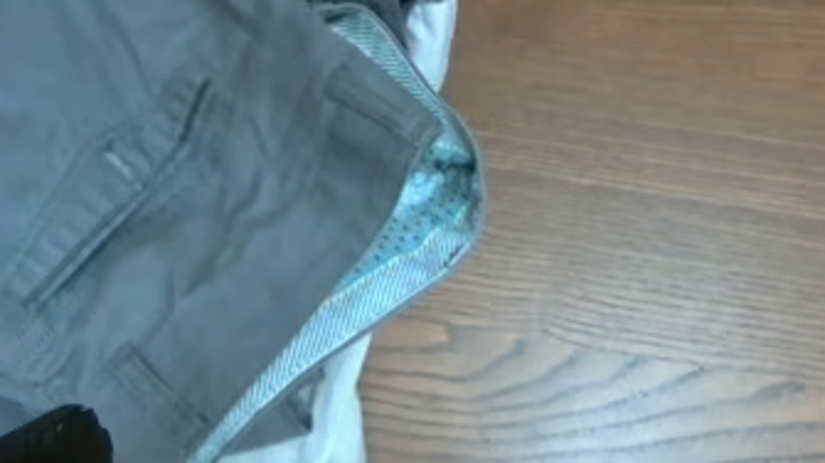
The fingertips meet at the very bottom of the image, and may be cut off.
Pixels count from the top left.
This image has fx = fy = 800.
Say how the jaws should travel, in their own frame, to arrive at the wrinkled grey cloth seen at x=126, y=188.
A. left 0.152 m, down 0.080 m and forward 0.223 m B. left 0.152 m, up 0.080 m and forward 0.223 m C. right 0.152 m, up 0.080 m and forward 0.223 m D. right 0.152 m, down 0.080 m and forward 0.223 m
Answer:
A. left 0.152 m, down 0.080 m and forward 0.223 m
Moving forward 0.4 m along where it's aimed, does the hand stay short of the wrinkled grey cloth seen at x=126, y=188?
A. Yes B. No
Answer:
B. No
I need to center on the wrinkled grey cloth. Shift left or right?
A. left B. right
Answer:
A. left
